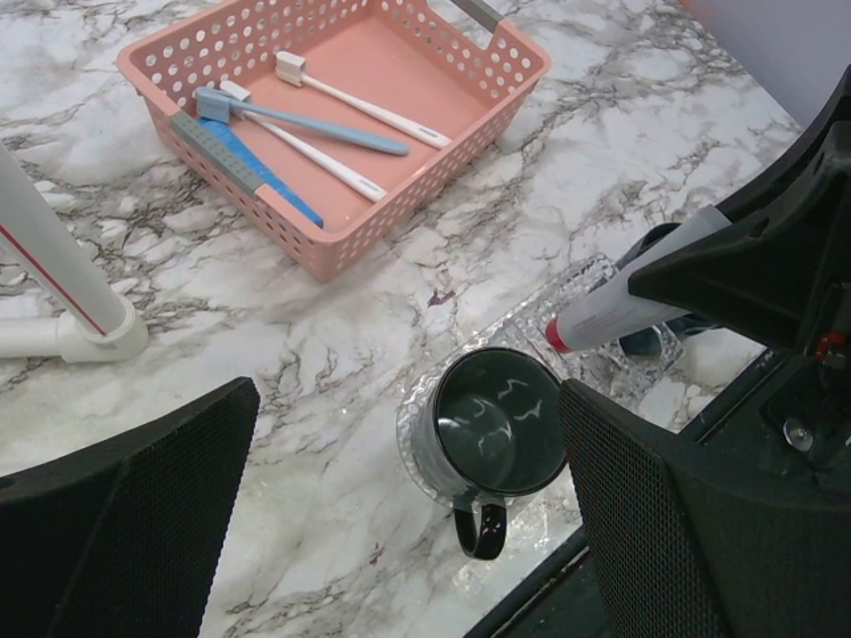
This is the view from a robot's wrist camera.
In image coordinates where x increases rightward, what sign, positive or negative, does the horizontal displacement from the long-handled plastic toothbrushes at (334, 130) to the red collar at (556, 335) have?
positive

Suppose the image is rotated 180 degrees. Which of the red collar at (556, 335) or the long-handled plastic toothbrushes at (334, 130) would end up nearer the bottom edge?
the long-handled plastic toothbrushes

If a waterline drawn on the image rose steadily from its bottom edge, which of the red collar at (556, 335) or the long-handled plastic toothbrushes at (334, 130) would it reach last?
the long-handled plastic toothbrushes

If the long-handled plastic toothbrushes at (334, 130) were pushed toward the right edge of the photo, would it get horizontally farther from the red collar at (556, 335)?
no

